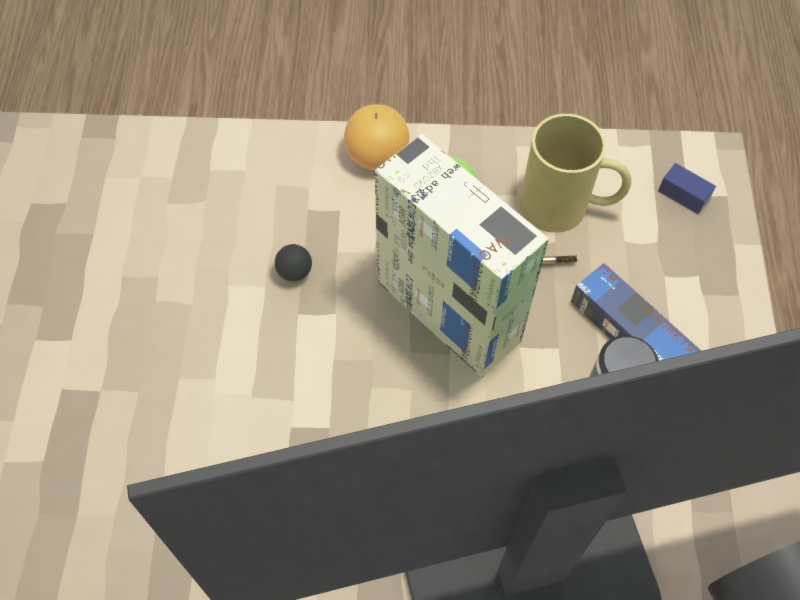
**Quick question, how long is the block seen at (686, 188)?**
It's 5.3cm long.

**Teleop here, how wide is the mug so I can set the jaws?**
Approximately 11.0cm.

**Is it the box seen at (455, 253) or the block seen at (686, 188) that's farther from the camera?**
The block is the farther one.

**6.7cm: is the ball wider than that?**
No.

